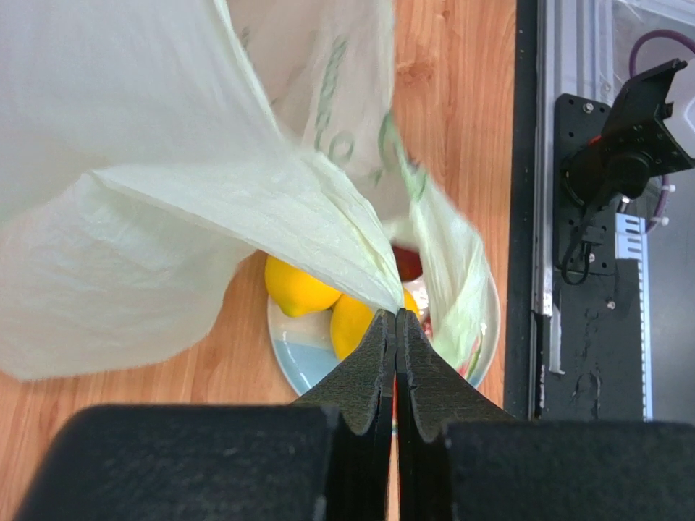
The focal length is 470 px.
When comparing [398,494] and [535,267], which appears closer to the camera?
[398,494]

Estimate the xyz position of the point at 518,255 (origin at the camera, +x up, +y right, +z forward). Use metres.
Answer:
(0.006, 0.177, 0.468)

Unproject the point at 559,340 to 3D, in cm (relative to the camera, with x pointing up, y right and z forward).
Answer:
(-8.0, 21.2, 44.5)

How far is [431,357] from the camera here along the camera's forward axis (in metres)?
0.11

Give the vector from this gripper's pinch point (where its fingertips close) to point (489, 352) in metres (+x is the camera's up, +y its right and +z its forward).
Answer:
(-0.064, 0.115, 0.270)

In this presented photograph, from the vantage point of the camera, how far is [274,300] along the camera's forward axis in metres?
0.40

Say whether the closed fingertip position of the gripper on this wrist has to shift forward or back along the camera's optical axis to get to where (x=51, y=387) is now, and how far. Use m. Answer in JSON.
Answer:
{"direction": "forward", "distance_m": 0.222}

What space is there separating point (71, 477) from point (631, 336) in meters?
0.53

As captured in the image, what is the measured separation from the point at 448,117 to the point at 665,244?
0.28 metres

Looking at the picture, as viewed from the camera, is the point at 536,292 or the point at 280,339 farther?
the point at 536,292

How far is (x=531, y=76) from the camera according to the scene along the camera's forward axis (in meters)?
0.52

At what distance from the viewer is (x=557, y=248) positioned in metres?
0.46

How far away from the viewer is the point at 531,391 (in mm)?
439

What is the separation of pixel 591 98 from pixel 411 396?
0.55m

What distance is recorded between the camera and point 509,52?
506mm

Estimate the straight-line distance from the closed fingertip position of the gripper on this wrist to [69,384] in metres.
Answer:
0.32

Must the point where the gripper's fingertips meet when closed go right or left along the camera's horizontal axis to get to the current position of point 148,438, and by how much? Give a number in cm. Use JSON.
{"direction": "left", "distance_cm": 3.0}

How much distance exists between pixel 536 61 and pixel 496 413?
1.824ft

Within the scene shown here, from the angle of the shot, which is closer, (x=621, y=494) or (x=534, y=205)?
(x=621, y=494)

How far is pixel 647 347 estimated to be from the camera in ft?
1.50

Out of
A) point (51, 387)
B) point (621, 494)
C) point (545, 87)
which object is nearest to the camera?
point (621, 494)

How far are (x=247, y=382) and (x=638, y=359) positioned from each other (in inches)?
15.18

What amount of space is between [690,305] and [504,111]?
0.30 metres

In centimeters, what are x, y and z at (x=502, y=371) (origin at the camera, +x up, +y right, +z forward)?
(-10.6, 14.8, 43.2)

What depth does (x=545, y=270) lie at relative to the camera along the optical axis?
0.46m

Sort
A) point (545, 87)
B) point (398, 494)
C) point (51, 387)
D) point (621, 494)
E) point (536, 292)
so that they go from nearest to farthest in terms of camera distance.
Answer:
1. point (621, 494)
2. point (398, 494)
3. point (51, 387)
4. point (536, 292)
5. point (545, 87)

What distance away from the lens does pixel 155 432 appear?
0.04m
